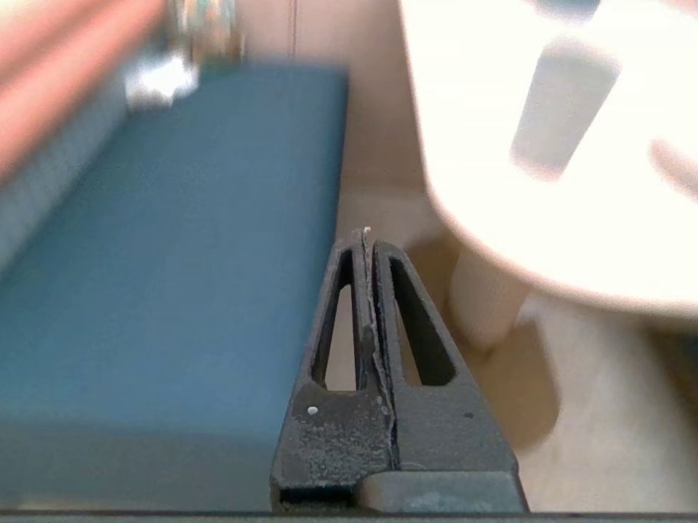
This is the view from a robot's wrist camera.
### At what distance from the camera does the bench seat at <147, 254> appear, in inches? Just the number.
29.2

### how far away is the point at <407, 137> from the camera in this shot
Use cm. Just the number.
163.9

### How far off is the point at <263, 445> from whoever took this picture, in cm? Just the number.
56.7

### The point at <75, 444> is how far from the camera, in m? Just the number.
0.576

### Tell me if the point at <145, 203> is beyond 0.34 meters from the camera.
Yes.

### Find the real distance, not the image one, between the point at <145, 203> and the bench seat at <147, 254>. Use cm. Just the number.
13.8

